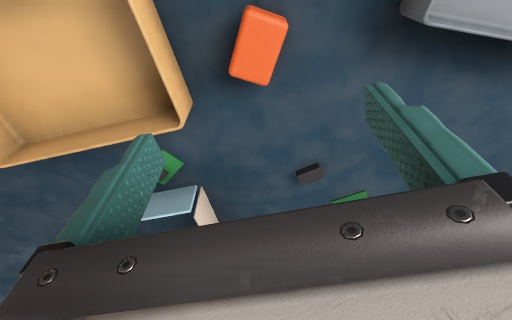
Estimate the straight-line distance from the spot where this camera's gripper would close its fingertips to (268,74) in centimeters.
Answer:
13.0

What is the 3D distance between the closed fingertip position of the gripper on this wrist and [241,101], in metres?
0.17

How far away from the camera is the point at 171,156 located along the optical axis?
352mm

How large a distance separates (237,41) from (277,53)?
37mm

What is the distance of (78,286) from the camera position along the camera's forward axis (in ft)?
0.21

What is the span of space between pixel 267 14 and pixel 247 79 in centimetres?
5.7

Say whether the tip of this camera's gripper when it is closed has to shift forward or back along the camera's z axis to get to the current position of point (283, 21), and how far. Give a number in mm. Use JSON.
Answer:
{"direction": "forward", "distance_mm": 90}

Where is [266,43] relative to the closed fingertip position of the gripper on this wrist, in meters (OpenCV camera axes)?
(0.009, -0.084, 0.098)

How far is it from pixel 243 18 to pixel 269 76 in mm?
54

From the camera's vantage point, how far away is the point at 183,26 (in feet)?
0.88

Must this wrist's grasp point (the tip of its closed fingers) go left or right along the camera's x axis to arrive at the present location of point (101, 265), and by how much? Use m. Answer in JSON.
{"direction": "left", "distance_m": 0.037}

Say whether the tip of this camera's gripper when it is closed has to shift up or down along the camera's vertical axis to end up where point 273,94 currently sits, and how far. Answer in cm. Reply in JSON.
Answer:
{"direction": "up", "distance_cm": 5.3}

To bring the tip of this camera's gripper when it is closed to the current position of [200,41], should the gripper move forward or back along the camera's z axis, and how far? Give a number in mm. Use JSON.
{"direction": "forward", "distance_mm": 125}

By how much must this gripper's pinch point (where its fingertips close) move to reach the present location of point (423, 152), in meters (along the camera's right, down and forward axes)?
(0.053, 0.015, -0.061)

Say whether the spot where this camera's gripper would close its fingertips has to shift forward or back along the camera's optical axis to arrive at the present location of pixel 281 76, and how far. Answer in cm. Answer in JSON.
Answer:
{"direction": "forward", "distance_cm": 14.5}

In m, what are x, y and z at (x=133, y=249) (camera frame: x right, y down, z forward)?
(-0.029, 0.022, 0.069)

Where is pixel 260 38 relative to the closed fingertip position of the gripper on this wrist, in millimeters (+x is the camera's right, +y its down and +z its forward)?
(4, -87, 95)

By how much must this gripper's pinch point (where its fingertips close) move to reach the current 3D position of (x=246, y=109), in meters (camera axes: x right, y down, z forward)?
(-0.011, -0.039, 0.167)

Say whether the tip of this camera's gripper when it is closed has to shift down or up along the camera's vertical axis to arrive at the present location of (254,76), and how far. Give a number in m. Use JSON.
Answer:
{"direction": "up", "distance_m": 0.060}

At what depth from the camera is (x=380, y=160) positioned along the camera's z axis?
0.36 metres
